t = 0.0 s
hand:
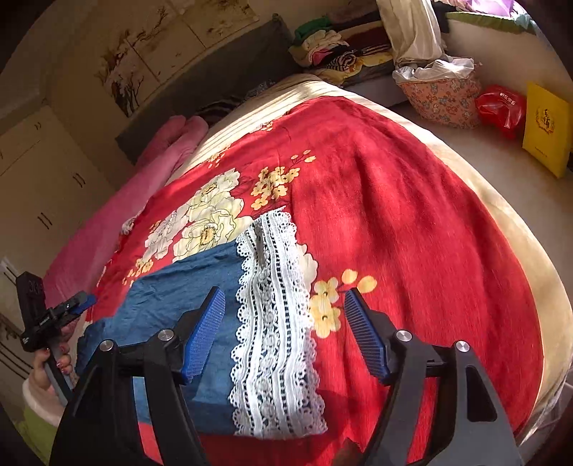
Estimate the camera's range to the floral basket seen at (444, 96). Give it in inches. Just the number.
30.0
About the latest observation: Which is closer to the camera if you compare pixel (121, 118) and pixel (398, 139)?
pixel (398, 139)
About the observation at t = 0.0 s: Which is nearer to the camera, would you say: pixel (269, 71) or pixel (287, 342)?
pixel (287, 342)
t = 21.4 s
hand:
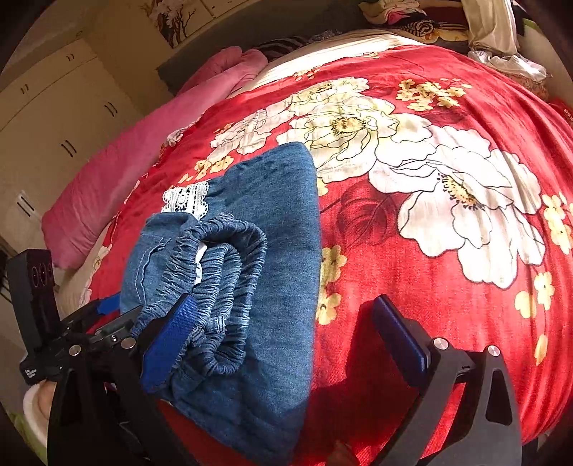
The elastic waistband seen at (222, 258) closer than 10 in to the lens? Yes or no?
yes
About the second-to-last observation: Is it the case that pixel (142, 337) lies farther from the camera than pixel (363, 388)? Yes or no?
yes
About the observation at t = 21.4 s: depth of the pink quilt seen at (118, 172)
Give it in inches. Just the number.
21.6
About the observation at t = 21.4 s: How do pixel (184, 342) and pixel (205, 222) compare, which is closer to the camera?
pixel (184, 342)
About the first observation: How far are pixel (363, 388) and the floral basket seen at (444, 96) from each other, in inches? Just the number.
52.6
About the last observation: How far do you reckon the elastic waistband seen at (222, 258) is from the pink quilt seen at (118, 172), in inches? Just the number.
27.1
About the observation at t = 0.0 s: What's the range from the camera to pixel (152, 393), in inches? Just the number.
1.7
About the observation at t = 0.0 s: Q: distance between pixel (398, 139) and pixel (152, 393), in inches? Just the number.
12.4
